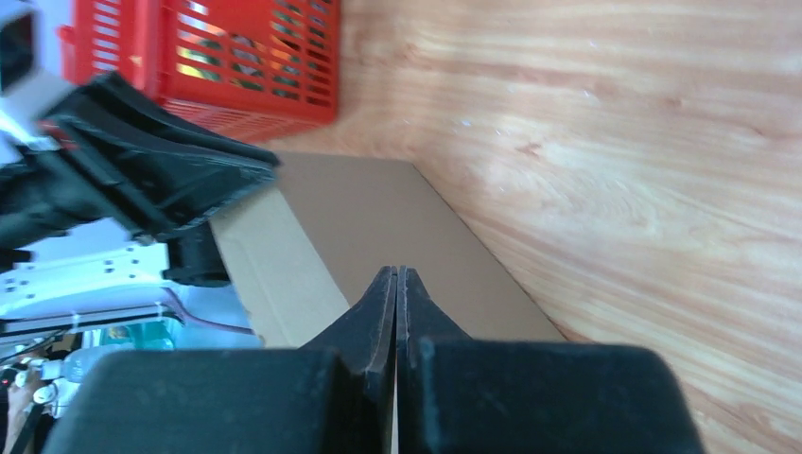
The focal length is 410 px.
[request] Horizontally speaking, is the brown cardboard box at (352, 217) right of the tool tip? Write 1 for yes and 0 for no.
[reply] 0
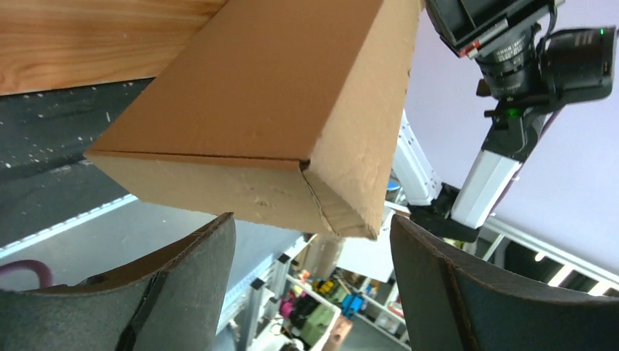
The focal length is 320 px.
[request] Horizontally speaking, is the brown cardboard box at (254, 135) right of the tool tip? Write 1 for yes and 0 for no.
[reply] 0
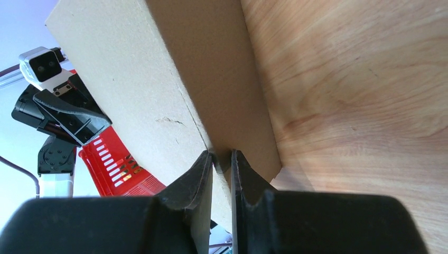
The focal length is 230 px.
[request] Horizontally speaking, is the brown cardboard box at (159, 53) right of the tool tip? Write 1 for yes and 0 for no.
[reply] 0
